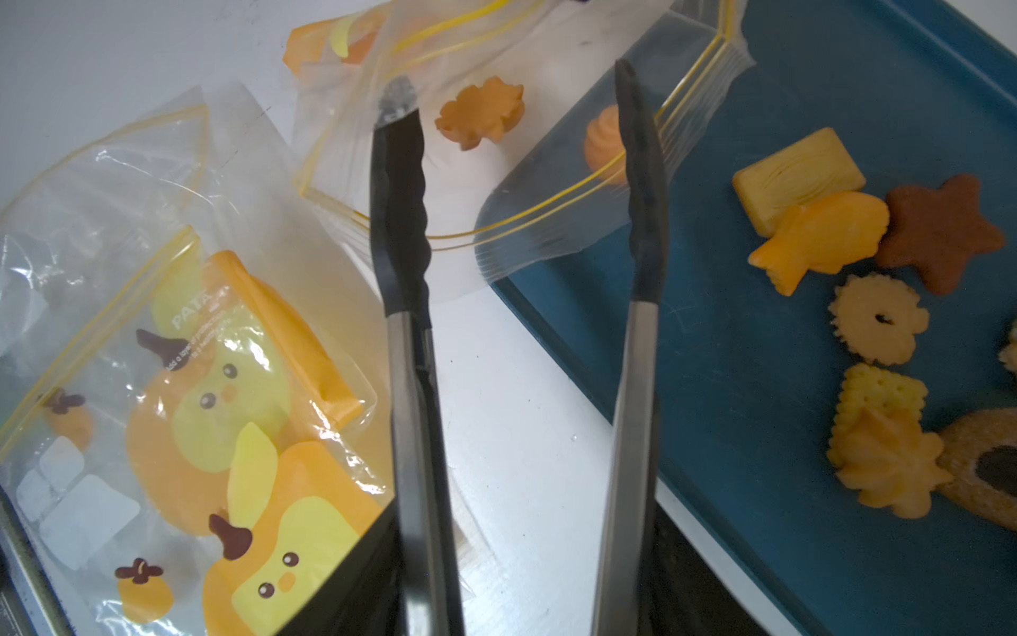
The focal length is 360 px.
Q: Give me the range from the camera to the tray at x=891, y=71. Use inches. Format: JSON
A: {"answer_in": 7.6}
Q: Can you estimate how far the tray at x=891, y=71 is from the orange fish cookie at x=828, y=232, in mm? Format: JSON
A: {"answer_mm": 104}
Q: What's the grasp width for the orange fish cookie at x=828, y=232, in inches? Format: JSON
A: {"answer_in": 1.4}
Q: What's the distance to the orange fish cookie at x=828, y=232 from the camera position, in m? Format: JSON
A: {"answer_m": 0.174}
